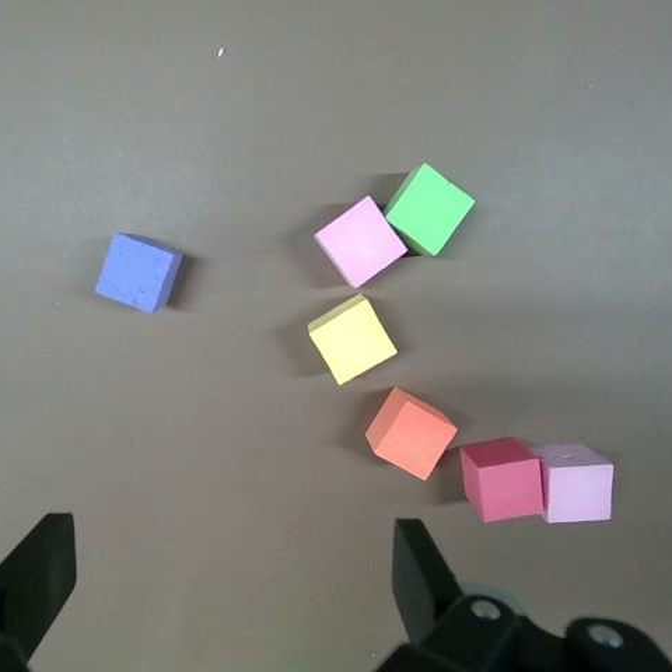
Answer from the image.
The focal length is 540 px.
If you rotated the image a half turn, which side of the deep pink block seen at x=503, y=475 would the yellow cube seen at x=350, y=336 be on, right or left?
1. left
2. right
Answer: 2. right
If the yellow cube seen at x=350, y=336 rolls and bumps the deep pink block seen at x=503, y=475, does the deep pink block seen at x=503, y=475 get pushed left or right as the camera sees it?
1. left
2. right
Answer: 2. right
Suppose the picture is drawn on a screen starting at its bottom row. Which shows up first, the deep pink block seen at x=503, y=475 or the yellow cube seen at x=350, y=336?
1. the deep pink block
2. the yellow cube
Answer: 1. the deep pink block
